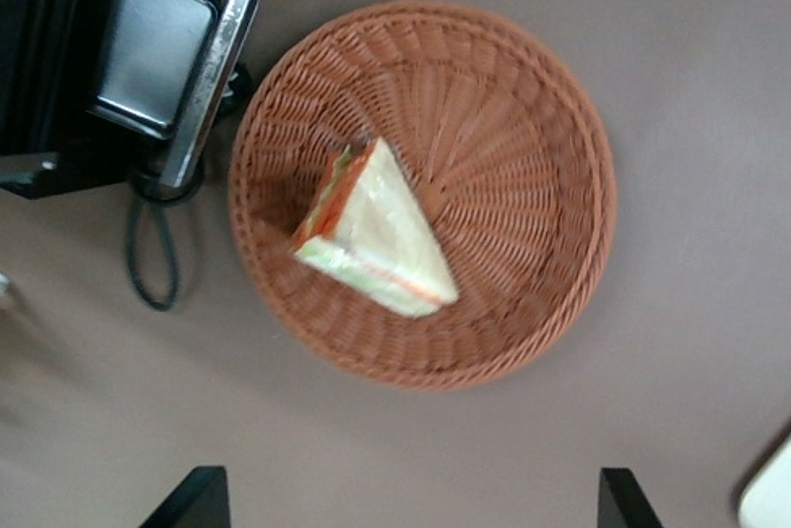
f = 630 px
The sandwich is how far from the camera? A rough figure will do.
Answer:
around 43 cm
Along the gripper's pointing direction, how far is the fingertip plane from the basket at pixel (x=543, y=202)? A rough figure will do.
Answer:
around 35 cm
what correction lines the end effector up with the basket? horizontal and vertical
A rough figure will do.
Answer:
8 cm right / 5 cm up
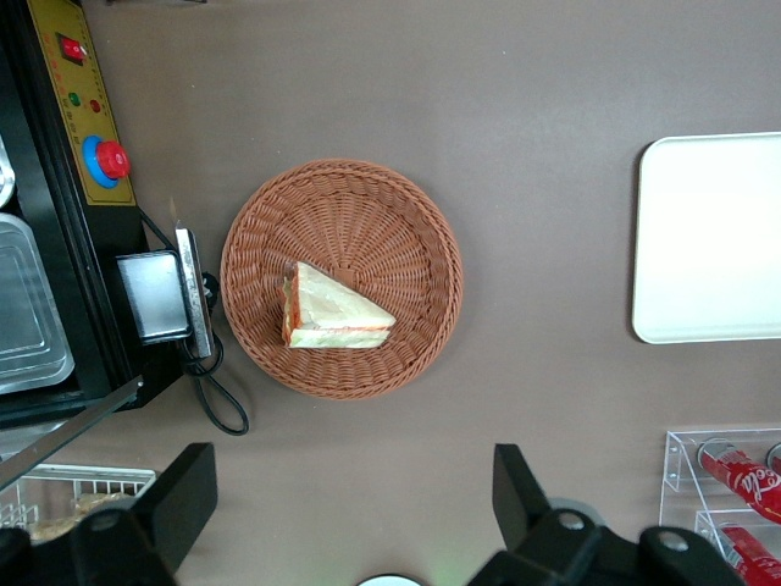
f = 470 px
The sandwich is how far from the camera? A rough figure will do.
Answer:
around 53 cm
